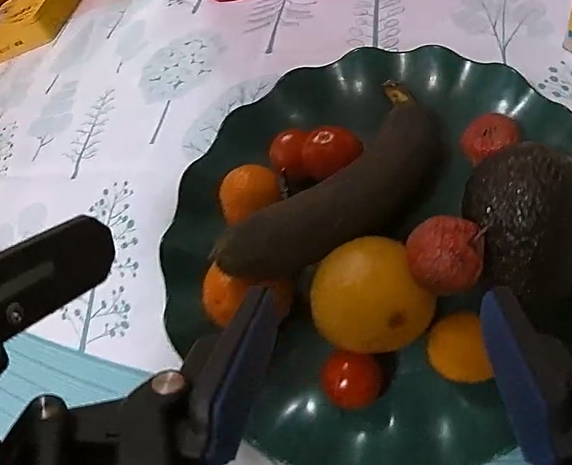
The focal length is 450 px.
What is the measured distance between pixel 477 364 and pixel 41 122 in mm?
443

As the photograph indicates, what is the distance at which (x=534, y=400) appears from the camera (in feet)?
0.236

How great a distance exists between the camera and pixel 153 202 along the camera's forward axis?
0.300 meters

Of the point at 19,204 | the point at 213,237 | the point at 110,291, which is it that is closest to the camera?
the point at 213,237

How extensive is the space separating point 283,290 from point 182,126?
0.565 feet

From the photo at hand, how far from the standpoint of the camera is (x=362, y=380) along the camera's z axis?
0.183 m

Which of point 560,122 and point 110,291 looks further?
point 110,291

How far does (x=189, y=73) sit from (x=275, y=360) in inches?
9.54

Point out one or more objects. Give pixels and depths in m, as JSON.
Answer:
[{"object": "tree-print tablecloth", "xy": [100, 116], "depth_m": 0.367}, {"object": "dark green scalloped plastic plate", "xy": [551, 108], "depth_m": 0.198}, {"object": "orange mandarin", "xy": [220, 297], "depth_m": 0.207}, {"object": "small red tomato", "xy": [351, 378], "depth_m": 0.184}]

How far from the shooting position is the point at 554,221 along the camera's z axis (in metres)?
0.150

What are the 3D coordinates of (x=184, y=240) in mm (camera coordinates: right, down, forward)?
(-58, 5, 249)

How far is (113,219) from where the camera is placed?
30.7 centimetres

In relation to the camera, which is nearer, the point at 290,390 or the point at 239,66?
the point at 290,390

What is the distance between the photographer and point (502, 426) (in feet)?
0.511

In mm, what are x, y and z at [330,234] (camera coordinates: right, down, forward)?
(19, 1, 191)

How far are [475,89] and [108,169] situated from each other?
0.898ft

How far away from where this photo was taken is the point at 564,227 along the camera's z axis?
0.150 meters

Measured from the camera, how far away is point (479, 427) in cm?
16.3
